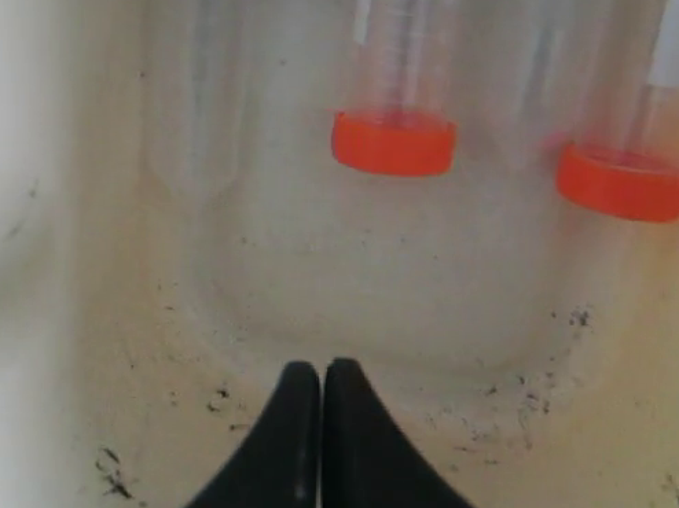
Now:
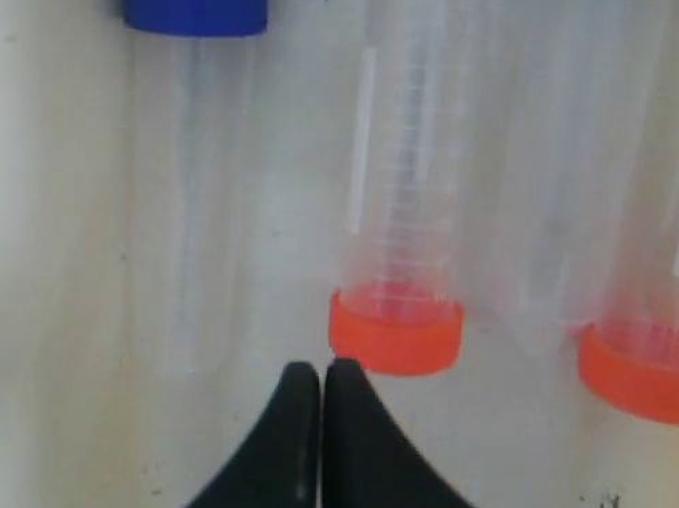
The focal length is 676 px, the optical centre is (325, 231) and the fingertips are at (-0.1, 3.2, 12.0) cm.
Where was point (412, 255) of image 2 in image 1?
[414, 61]
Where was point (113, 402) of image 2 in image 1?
[131, 217]
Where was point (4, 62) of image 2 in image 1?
out of view
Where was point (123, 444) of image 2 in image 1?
[139, 259]
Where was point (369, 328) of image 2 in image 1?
[372, 132]
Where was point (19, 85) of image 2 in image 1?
out of view
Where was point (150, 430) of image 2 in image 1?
[164, 249]
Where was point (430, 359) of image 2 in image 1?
[427, 161]
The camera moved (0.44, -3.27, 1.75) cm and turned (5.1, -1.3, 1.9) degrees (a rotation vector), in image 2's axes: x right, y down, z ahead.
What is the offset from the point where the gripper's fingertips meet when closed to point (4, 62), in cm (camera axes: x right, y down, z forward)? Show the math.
In image 1: out of view, so can't triangulate
Depth by eye ≈ 13.3 cm
Right of the camera = (x - centre x) * depth / focal length = (4 - 325) * 13.3 / 676 = -6.3 cm
Down from the camera = (y - centre y) * depth / focal length = (62 - 231) * 13.3 / 676 = -3.3 cm
Offset = (right, down, depth) - fingertips = (-6.3, -3.3, 13.3) - (-0.1, 3.2, 12.0) = (-6.2, -6.5, 1.3) cm
Between the fingers? no
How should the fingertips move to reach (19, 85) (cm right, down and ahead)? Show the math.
In image 1: out of view, so can't triangulate
Depth by eye ≈ 13.9 cm
Right of the camera = (x - centre x) * depth / focal length = (19 - 325) * 13.9 / 676 = -6.3 cm
Down from the camera = (y - centre y) * depth / focal length = (85 - 231) * 13.9 / 676 = -3.0 cm
Offset = (right, down, depth) - fingertips = (-6.3, -3.0, 13.9) - (-0.1, 3.2, 12.0) = (-6.2, -6.2, 1.9) cm
Between the fingers? no
